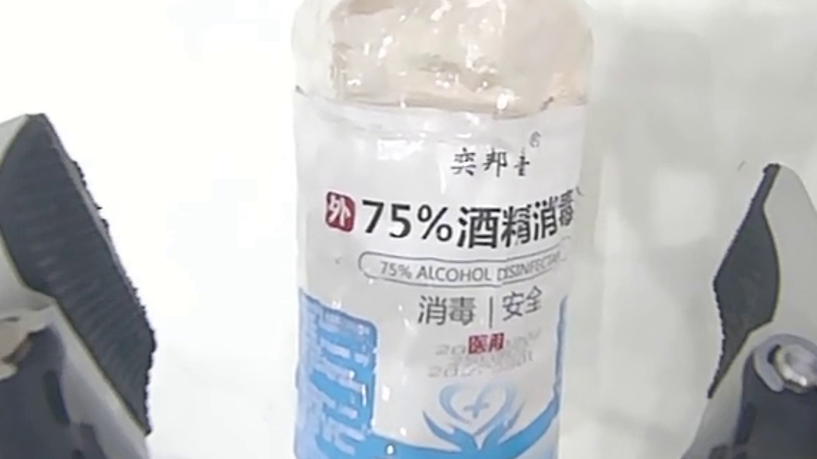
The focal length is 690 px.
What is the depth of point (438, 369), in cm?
13.3
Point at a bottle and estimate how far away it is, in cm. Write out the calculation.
Location: (444, 56)
Edges: (298, 178), (578, 178)
Size in the image = 578 - 298 = 280 px
Physical size ≈ 5.7 cm
Distance = focal length · physical size / size in the image = 690 · 5.7 / 280 = 14.0 cm
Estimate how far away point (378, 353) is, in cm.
13.4
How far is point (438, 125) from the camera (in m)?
0.127
